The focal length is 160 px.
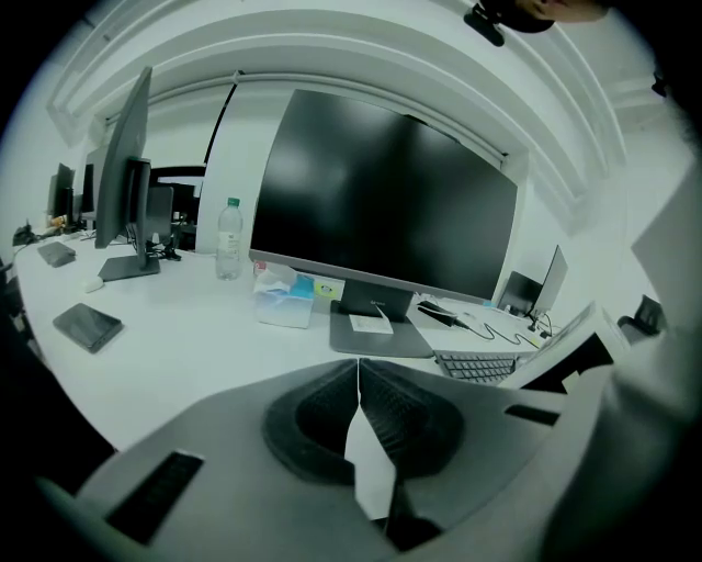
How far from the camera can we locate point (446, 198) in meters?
0.269

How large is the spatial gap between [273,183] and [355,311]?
0.307 m

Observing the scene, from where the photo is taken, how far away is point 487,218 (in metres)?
0.289

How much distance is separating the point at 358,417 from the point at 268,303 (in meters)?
0.228

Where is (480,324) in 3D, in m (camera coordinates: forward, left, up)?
(0.538, -0.493, -0.172)

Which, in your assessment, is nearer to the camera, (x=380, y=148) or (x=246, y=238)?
(x=380, y=148)

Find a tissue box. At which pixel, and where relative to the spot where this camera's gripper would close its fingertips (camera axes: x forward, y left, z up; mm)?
[279, 303], offset (168, 140, 12)

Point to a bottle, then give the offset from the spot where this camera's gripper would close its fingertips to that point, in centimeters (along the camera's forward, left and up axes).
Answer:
(227, 237), offset (25.0, 33.2, 16.3)

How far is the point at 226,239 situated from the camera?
36.0cm

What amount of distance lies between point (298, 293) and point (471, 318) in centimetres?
65.4

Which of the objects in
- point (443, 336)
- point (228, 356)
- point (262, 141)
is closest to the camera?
point (228, 356)

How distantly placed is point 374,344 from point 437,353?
0.399ft

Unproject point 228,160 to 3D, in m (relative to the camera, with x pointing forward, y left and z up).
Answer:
(0.621, 0.643, 0.616)

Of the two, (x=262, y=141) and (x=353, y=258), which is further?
(x=262, y=141)

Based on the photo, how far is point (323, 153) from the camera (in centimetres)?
22.7

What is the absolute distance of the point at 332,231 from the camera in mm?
261

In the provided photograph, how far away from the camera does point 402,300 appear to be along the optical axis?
1.283 ft

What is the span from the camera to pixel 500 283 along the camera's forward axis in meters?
0.781

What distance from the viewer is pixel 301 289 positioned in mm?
313
